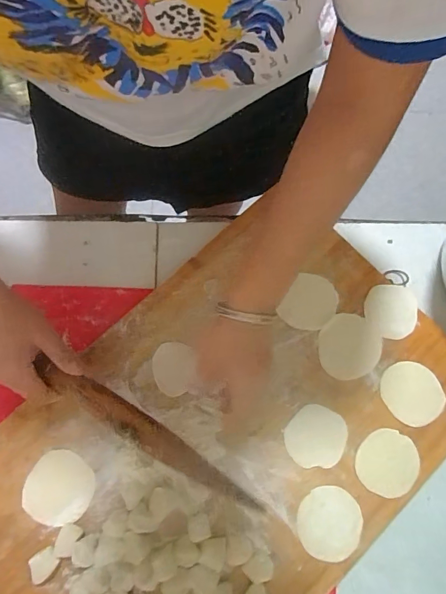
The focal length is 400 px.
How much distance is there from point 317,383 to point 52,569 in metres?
0.34

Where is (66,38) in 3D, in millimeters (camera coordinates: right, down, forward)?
(-106, -176, 269)

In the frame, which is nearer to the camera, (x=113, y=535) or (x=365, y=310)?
(x=113, y=535)

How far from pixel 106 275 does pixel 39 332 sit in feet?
0.54

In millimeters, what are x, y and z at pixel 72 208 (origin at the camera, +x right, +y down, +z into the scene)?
(-273, -161, 721)

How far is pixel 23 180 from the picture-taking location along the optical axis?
137.7 cm

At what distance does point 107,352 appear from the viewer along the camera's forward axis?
1.523 feet

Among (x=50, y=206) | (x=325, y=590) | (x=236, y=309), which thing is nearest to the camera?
(x=236, y=309)

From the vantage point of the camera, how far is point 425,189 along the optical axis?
4.686 feet

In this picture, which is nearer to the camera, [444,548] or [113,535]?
[113,535]

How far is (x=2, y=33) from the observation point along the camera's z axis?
0.857 ft

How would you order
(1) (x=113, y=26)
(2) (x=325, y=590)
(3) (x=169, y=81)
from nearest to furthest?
(1) (x=113, y=26) → (3) (x=169, y=81) → (2) (x=325, y=590)

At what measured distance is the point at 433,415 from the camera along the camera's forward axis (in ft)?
1.48

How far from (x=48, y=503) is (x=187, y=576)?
0.541 ft

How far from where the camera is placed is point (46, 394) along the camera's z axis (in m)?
0.39

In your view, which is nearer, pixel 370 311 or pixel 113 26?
pixel 113 26

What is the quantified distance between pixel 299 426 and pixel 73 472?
0.841 ft

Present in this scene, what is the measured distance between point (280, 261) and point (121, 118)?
25.0cm

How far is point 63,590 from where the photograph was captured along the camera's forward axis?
0.41 m

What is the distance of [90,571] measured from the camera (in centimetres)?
39.8

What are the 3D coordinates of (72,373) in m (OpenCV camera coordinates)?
(-0.150, 0.076, 0.393)

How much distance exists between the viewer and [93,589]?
392 millimetres

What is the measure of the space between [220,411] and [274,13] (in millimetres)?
373
